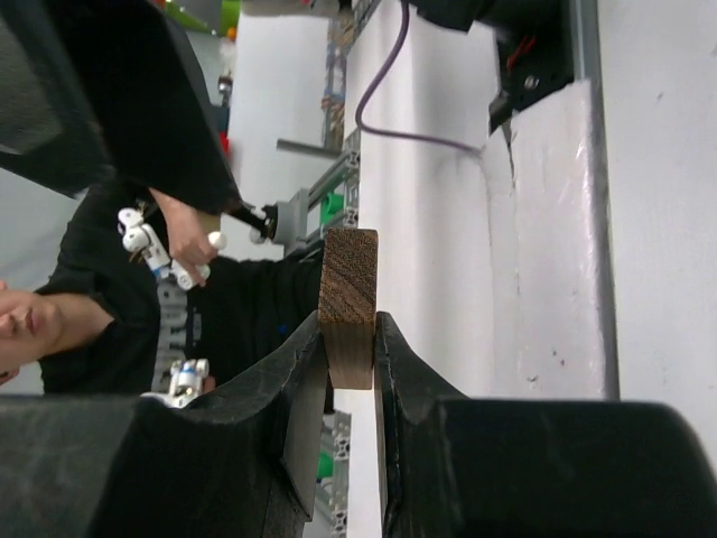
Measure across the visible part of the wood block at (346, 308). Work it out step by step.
True size: about 1.6 cm
Edges: (318, 308), (375, 309)
Size in the image = sqrt((375 - 318)^2 + (309 - 308)^2) = 57 px
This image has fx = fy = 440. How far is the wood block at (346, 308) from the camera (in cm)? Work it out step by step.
Distance from the camera = focal length * true size / size in the image = 440 * 1.6 / 57 = 12.4 cm
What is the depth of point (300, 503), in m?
0.068
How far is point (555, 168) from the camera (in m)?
0.394
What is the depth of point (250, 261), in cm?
113.9
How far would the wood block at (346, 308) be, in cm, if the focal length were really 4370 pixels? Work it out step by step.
Distance from the camera = focal length * true size / size in the image = 4370 * 1.6 / 57 = 122.7 cm
